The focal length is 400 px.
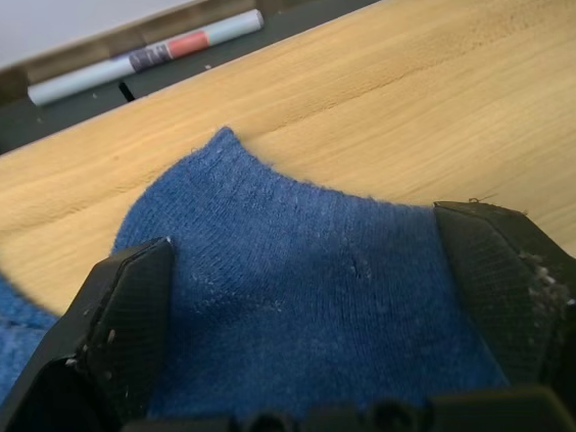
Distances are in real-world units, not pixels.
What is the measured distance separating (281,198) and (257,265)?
0.020 metres

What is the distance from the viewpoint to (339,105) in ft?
0.443

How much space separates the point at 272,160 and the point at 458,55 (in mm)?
75

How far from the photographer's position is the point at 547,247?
0.071 metres

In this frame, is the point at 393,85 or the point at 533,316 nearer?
the point at 533,316

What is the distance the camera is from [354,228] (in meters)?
0.104

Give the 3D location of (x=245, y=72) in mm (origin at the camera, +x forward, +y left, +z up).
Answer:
(146, 16, 53)

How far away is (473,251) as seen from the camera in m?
0.085

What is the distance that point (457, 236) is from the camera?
9.1 cm

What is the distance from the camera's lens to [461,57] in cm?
13.9

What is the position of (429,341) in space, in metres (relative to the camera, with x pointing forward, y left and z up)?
(0.091, -0.032, -0.028)

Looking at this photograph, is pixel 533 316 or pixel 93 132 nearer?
pixel 533 316

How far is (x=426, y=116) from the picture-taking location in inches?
5.10

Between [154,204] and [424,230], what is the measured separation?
7.3cm

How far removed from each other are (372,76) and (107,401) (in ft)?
0.406

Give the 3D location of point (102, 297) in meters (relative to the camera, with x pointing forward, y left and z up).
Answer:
(0.069, 0.032, -0.014)

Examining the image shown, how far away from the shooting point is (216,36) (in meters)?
0.911

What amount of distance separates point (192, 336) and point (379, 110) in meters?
0.091

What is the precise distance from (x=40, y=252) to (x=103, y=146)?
4.1 centimetres

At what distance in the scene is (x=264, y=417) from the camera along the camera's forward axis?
0.057 m

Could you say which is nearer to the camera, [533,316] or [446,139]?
[533,316]

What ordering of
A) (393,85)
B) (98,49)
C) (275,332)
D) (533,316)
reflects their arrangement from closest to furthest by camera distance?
(533,316)
(275,332)
(393,85)
(98,49)

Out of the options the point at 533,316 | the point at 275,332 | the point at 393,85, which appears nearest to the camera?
the point at 533,316
